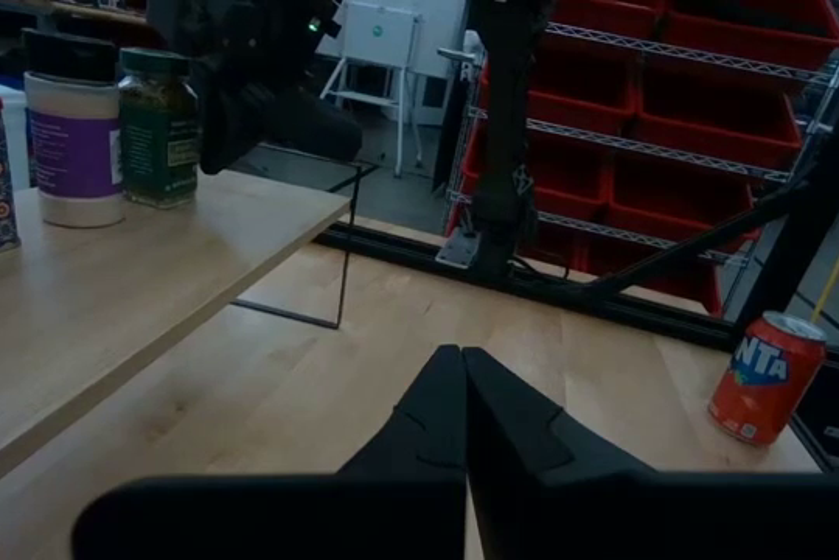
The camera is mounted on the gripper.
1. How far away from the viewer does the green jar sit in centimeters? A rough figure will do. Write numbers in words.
thirty-five centimetres
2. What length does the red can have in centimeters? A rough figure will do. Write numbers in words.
thirteen centimetres
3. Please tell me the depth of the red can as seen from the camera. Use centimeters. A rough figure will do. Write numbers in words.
forty-seven centimetres
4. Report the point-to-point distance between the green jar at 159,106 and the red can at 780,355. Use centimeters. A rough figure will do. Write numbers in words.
fifty-seven centimetres
